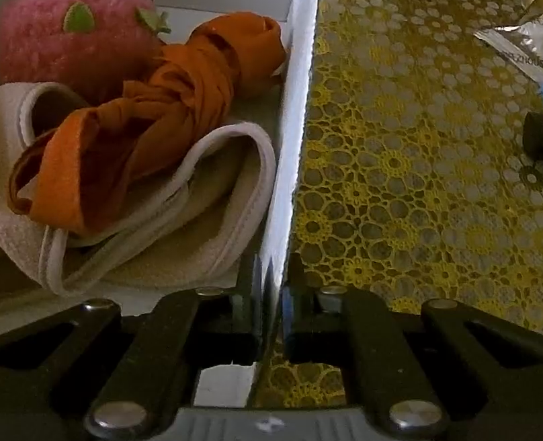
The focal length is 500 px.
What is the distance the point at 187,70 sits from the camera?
0.715ft

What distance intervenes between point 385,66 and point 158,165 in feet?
0.616

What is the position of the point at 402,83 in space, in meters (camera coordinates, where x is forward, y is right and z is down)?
(0.319, 0.088, -0.090)

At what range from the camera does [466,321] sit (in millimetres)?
81

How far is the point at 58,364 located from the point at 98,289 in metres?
0.157

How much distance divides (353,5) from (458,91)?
10.6cm

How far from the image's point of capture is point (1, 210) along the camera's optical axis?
0.190 meters

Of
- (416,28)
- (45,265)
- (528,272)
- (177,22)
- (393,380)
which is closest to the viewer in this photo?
(393,380)

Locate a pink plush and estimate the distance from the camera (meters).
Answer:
(72,35), 0.202 meters

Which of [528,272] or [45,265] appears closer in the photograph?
[45,265]

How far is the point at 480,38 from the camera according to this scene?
1.154 feet

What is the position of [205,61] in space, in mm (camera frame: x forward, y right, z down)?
(228, -32, -75)

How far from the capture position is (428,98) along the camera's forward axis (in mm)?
315

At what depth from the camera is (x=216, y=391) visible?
191mm

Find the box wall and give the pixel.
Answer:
[298,102]

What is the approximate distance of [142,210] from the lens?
206 mm

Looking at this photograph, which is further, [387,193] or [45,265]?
[387,193]

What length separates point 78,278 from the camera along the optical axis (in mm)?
200

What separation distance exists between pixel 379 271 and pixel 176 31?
0.632ft

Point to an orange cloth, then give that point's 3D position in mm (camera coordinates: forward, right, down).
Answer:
(166,109), at (209, -45, -47)
